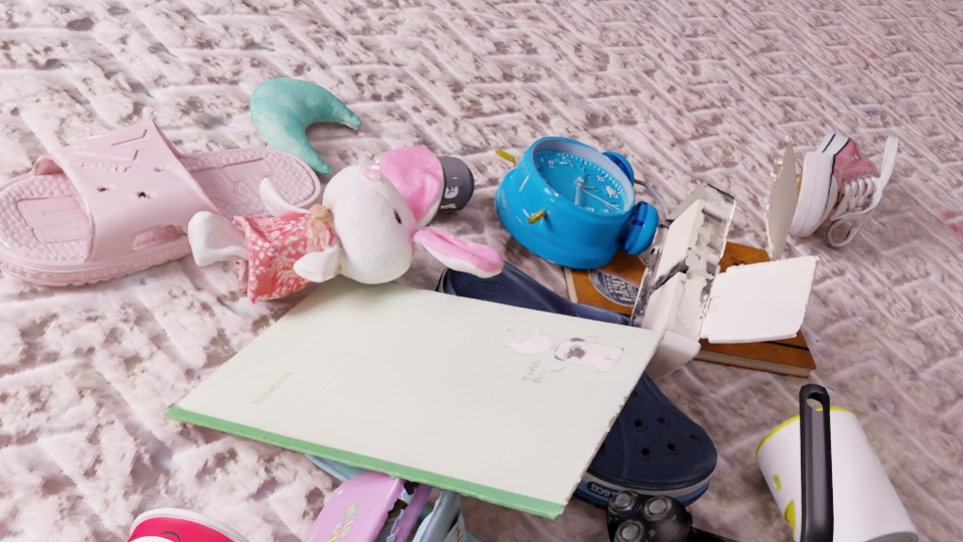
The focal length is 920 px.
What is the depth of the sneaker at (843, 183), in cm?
99.8
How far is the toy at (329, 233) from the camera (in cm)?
63.2
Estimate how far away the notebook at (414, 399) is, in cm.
56.9
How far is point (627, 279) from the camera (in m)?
0.818
